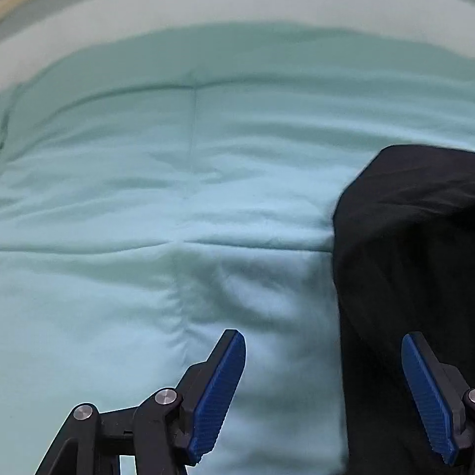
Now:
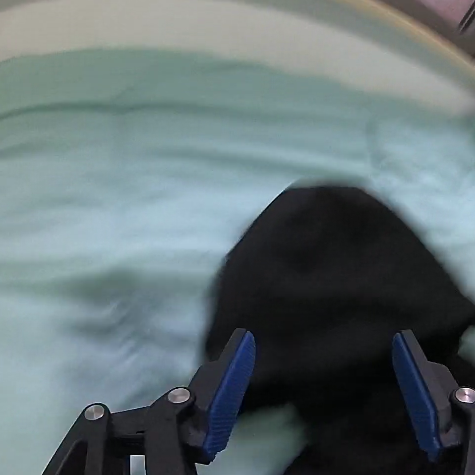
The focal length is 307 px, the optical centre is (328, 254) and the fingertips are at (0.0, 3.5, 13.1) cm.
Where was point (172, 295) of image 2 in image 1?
[233, 279]
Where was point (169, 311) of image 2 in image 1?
[228, 296]
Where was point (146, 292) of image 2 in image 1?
[206, 275]
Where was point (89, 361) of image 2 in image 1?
[139, 345]
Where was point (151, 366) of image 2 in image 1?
[194, 355]
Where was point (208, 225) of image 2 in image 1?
[284, 204]
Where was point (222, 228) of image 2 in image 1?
[299, 206]
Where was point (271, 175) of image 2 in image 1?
[365, 150]
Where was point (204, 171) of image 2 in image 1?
[286, 147]
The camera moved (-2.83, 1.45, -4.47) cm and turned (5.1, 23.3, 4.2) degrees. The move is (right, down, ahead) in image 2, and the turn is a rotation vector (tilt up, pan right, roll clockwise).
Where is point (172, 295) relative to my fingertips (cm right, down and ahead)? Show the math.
In image 1: (233, 279)
Lens distortion: too large to triangulate
Depth: about 21.3 cm
Right of the camera: about -11.9 cm
Down from the camera: about 3.1 cm
From the fingertips = (right, down, depth) - fingertips = (-11.9, 3.1, 21.3) - (0.0, 3.5, 13.1) = (-11.9, -0.4, 8.2) cm
Between the fingers? no
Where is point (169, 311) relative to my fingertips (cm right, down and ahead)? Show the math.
In image 1: (228, 296)
Lens distortion: too large to triangulate
Depth: about 20.5 cm
Right of the camera: about -11.9 cm
Down from the camera: about 4.3 cm
From the fingertips = (right, down, depth) - fingertips = (-11.9, 4.3, 20.5) - (0.0, 3.5, 13.1) = (-11.9, 0.8, 7.4) cm
Between the fingers? no
